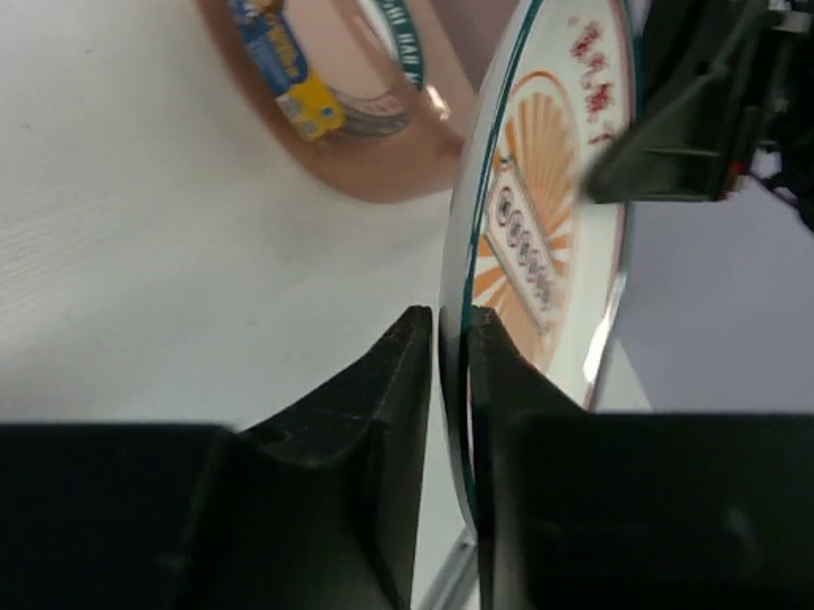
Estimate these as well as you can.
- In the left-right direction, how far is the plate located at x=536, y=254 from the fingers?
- 29 millimeters to the right
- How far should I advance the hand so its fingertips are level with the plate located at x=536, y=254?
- about 56 millimeters
